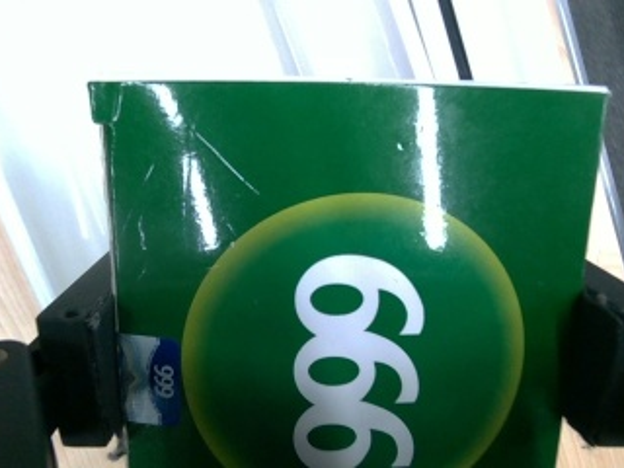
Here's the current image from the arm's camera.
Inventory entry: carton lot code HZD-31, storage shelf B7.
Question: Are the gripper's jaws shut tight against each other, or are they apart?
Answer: The jaws are apart, with one on each side of the green item.

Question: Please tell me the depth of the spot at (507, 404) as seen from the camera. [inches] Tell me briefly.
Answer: The spot at (507, 404) appears at a camera distance of 3.0 in.

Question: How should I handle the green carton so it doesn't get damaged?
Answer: Hold it gently by its sides without squeezing hard, so the cardboard doesn't get crushed.

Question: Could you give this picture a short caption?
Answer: Green carton between black gripper jaws

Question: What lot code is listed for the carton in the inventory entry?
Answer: The carton's lot code is HZD-31.

